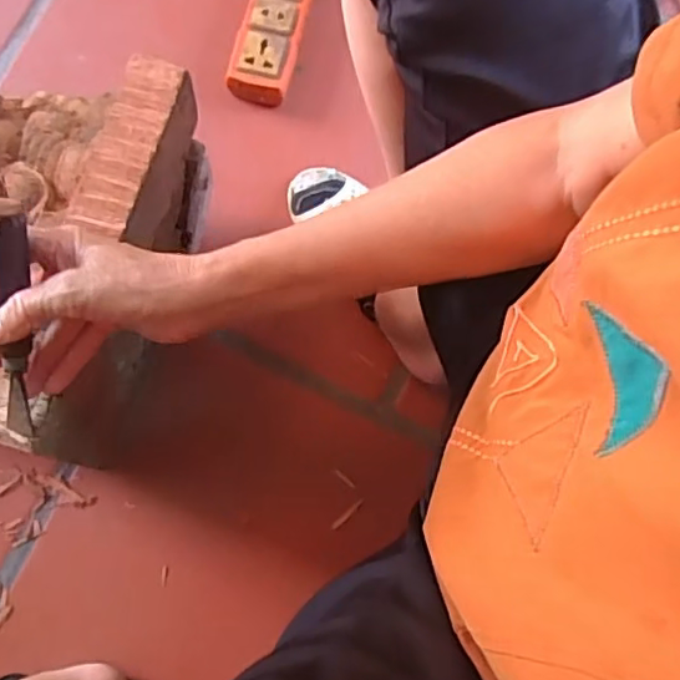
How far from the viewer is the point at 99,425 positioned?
54.4 centimetres

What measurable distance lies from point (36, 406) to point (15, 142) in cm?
21.0

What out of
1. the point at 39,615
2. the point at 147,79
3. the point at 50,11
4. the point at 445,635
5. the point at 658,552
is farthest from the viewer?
the point at 50,11

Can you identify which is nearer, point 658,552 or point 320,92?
point 658,552

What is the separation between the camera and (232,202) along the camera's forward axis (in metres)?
0.734

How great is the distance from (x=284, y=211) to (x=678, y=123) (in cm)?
48.8

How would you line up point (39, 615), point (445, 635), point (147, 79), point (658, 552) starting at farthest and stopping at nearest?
point (39, 615) → point (147, 79) → point (445, 635) → point (658, 552)

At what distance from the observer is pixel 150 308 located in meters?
0.382

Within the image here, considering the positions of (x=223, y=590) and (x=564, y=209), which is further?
(x=223, y=590)

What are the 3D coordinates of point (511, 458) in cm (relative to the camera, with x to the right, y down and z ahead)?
(8.4, 6.0, 35.1)

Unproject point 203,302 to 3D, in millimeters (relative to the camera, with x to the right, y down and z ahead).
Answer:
(-77, -21, 392)

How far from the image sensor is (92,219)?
476 millimetres

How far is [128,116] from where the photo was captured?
19.58 inches

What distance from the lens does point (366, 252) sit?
399 millimetres

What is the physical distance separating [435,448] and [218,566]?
0.233 m

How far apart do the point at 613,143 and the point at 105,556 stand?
1.757ft

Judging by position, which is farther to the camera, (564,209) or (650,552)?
(564,209)

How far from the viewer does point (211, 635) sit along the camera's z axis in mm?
606

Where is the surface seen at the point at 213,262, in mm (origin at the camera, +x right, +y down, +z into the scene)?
(-71, -43, 389)

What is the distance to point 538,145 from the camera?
15.21 inches

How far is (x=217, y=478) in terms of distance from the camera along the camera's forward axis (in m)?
0.647

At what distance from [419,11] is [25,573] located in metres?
0.563

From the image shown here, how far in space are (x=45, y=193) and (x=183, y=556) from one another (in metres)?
0.340
